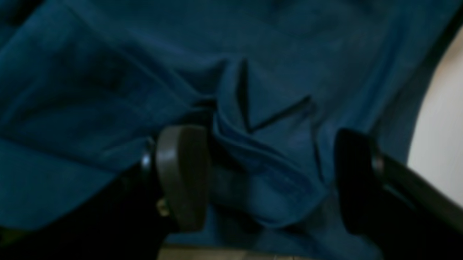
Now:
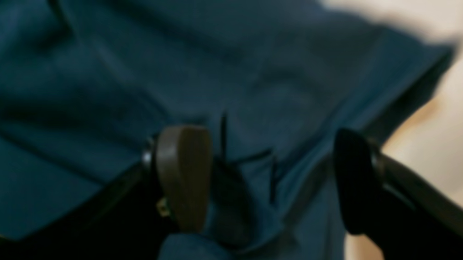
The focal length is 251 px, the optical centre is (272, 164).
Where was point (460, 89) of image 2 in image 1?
out of view
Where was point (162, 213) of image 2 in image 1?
on the gripper
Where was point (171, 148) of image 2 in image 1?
on the gripper
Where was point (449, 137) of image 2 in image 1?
out of view
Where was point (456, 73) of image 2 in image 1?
out of view
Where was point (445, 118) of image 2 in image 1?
out of view
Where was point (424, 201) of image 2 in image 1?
on the gripper
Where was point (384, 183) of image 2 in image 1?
on the gripper
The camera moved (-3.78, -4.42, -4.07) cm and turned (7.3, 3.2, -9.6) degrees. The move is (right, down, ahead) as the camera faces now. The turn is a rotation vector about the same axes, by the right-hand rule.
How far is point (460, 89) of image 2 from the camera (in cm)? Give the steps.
Same point in image 1: out of view, so can't triangulate
Depth ≈ 17.5 cm
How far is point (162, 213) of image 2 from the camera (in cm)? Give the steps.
Same point in image 1: it moves with the camera, so can't triangulate
Depth ≈ 8.2 cm
